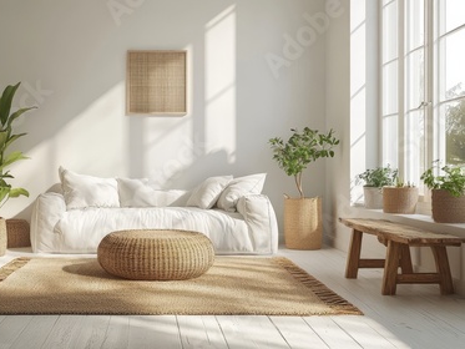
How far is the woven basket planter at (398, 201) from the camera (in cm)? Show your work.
Edge pixels: (382, 199), (418, 199)
Actual size ≈ 27.2 cm
Apparent size = 418 − 382 = 36 px
Focal length ≈ 630 px
Depth = focal length × actual size ÷ apparent size = 630 × 27.2 ÷ 36 = 476.0 cm
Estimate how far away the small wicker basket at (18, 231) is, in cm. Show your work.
Edge pixels: (18, 218), (18, 248)
Actual size ≈ 30.1 cm
Apparent size = 248 − 218 = 30 px
Depth = focal length × actual size ÷ apparent size = 630 × 30.1 ÷ 30 = 632.1 cm
